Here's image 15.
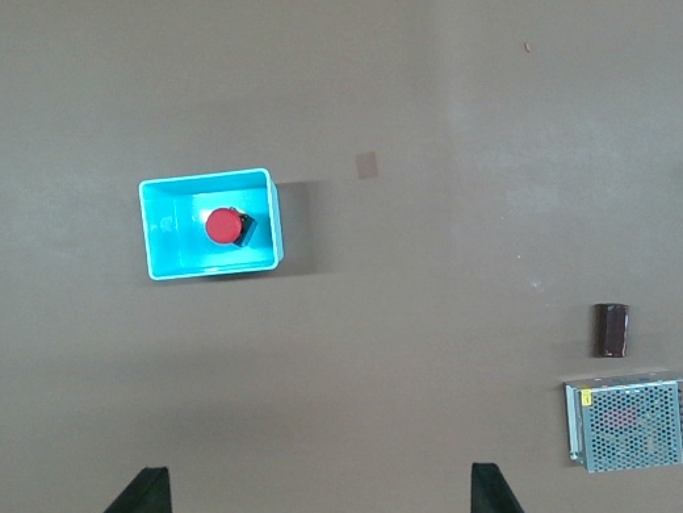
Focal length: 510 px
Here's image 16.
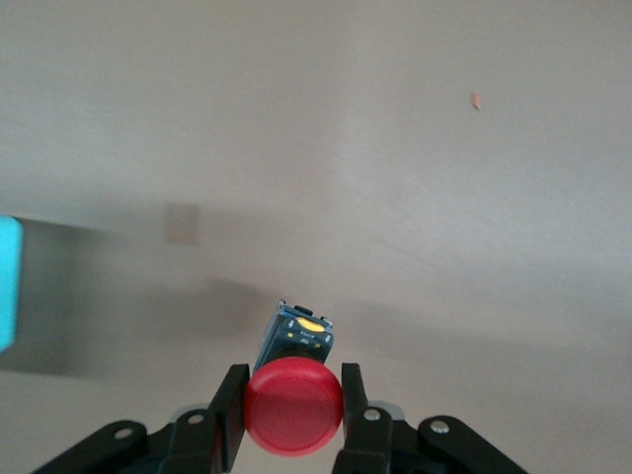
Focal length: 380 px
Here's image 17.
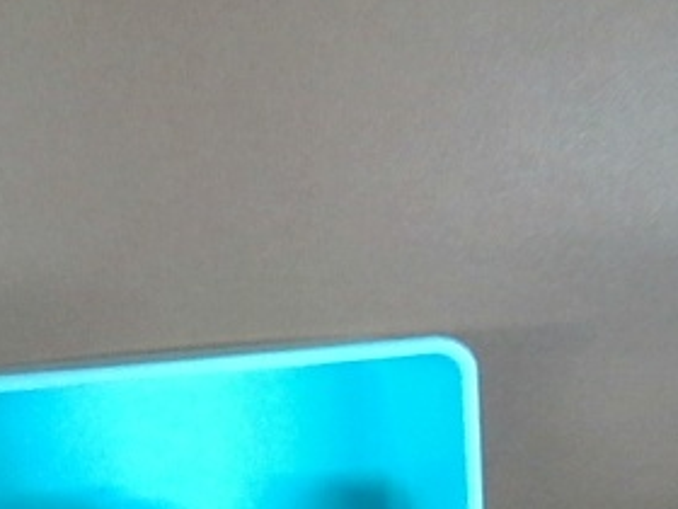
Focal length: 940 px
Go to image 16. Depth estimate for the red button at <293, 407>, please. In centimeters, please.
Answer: The red button at <293, 407> is at a depth of 13.6 cm.
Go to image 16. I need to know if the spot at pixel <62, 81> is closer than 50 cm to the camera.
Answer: yep
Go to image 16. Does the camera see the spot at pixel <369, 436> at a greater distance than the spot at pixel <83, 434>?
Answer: nope
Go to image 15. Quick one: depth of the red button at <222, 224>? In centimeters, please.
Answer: The red button at <222, 224> appears at a camera distance of 54.0 cm.
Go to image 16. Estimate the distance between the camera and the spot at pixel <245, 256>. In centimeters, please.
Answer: The camera is separated from the spot at pixel <245, 256> by 27.6 cm.
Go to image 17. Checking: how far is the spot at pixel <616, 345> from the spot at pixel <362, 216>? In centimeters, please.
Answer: Between the spot at pixel <616, 345> and the spot at pixel <362, 216>, the distance is 8.0 cm.
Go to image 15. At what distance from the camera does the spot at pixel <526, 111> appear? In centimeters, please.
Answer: The picture puts the spot at pixel <526, 111> at a depth of 59.6 cm.
